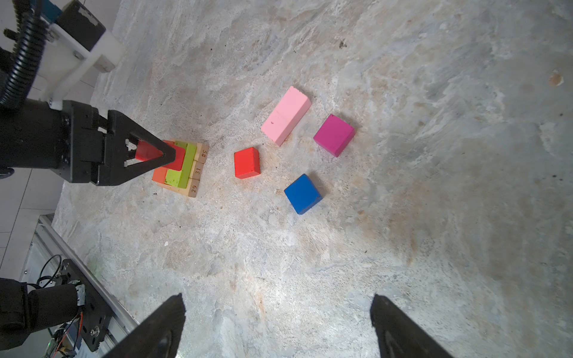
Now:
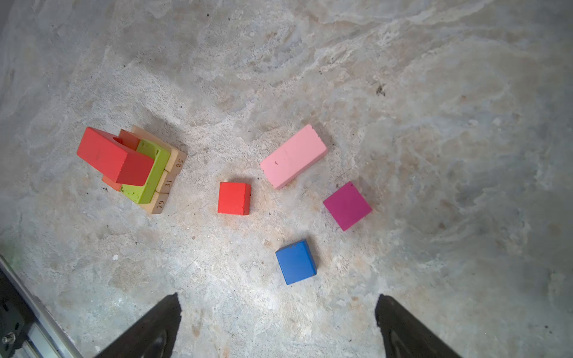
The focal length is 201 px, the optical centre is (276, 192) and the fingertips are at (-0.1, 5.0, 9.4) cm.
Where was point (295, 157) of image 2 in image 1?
[285, 113]
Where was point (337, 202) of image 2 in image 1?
[325, 133]
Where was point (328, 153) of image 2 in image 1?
[312, 104]
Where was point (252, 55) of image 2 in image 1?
[244, 61]
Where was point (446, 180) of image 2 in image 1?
[414, 86]
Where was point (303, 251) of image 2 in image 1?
[306, 182]
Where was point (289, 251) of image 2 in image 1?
[294, 186]
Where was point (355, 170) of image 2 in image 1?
[336, 108]
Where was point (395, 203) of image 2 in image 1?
[375, 120]
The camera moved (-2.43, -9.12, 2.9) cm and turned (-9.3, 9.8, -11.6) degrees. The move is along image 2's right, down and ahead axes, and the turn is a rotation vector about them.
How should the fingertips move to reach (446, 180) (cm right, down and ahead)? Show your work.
In image 1: (414, 86)
Lens distortion: small, but non-square pixels can throw off triangulation
Estimated depth ~ 16.7 cm
Right of the camera = (x - centre x) * depth / focal length = (446 - 276) * 16.7 / 201 = 14.1 cm
Down from the camera = (y - centre y) * depth / focal length = (180 - 192) * 16.7 / 201 = -1.0 cm
Offset = (right, down, depth) - fingertips = (14.1, -1.0, 16.7) - (-0.1, 5.0, 9.4) = (14.2, -6.0, 7.3) cm
If I closed now, would that point be between the fingertips? no
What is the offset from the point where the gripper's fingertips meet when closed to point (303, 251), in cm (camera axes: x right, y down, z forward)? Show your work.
In image 1: (306, 182)
Lens distortion: small
With the camera's turn undone = (306, 182) rotated by (9.3, -9.8, 11.6) degrees = (277, 152)
Shift in y = 152 - 251 = -99 px
Pixels from centre = 152 - 192 = -40 px
Depth = (focal length * move down - pixels from centre * move ahead) / shift = (201 * (-9.12) - (-40) * 2.9) / (-99) = (-1833.12 - (-116)) / (-99) = -1717.12 / (-99) = 17.3 cm
Right of the camera ~ 2.4 cm
Down from the camera ~ 4.7 cm
Offset = (right, down, depth) - fingertips = (2.4, 4.7, 17.3) - (-0.1, 5.0, 9.4) = (2.5, -0.3, 7.9) cm
If I closed now, would that point be between the fingertips? no
